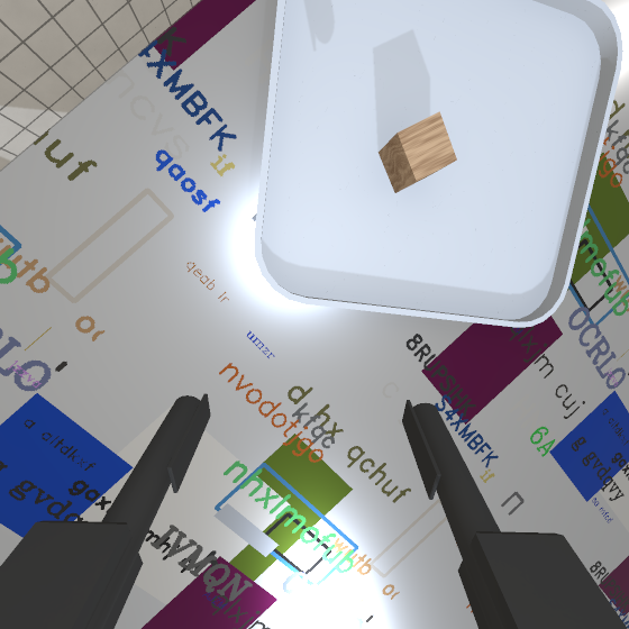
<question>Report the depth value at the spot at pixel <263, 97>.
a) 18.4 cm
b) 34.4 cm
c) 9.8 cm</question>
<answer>a</answer>
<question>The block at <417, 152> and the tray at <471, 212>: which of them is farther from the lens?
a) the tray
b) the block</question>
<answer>a</answer>
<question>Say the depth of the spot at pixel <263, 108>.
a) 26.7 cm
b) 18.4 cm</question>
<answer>b</answer>
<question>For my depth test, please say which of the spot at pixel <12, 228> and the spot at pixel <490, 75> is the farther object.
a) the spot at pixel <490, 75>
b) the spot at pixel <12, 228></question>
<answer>a</answer>
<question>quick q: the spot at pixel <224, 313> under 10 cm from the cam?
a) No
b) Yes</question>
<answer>a</answer>
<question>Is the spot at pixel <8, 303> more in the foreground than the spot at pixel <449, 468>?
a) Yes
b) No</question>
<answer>b</answer>
